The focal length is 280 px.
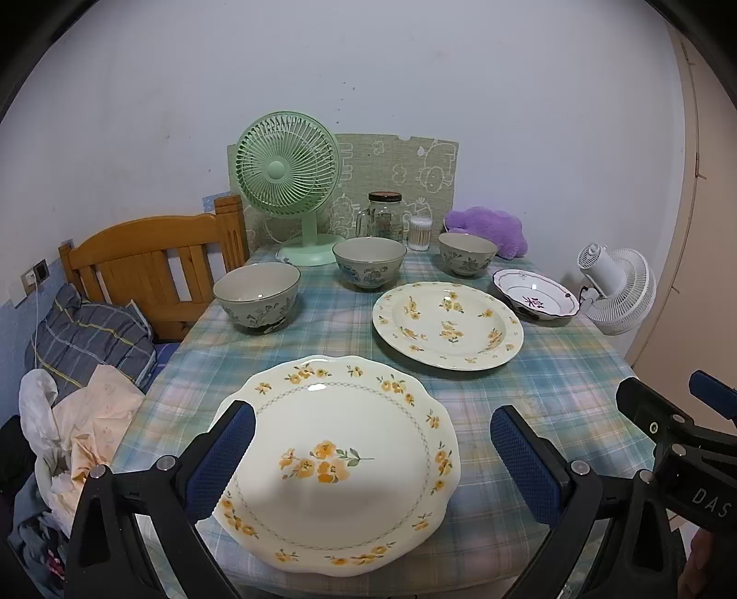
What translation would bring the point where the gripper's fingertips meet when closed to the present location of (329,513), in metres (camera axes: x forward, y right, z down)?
(0.049, -0.033, 0.113)

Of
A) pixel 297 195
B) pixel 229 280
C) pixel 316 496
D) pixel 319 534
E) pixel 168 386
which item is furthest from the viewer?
pixel 297 195

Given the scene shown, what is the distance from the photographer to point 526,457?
0.075 meters

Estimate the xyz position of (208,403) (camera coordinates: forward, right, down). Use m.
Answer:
(0.269, -0.181, 0.091)

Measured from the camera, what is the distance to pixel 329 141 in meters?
0.415

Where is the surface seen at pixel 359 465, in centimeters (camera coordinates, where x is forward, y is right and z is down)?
(22.0, -1.1, 12.3)

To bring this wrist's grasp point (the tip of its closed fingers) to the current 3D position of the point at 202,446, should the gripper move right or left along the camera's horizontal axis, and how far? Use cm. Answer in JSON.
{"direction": "left", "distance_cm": 5.3}

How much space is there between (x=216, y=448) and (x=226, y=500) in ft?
0.480

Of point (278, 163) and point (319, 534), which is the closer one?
point (319, 534)

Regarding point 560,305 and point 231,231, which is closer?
point 560,305

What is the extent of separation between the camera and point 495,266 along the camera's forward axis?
60.7 centimetres

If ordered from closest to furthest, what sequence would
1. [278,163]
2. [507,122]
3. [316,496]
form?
1. [316,496]
2. [278,163]
3. [507,122]

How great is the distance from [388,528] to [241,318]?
0.952 feet

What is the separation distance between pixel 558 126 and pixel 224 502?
1000 mm

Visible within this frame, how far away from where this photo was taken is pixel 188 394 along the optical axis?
0.900 feet

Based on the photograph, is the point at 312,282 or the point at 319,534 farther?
the point at 312,282

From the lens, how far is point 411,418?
0.250 m

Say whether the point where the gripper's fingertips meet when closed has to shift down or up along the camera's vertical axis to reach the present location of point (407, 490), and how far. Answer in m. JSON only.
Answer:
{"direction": "down", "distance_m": 0.099}

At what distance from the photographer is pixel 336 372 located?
0.944 ft

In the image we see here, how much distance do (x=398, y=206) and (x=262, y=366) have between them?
0.429 m

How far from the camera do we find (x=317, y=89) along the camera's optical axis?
1.642ft

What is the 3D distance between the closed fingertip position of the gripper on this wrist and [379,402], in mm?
146

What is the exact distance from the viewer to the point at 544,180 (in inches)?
24.44

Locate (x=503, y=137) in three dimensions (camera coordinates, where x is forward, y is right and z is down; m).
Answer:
(0.563, 0.344, -0.481)

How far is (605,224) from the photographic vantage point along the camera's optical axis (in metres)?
0.675

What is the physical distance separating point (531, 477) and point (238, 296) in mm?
405

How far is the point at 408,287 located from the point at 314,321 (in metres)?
0.153
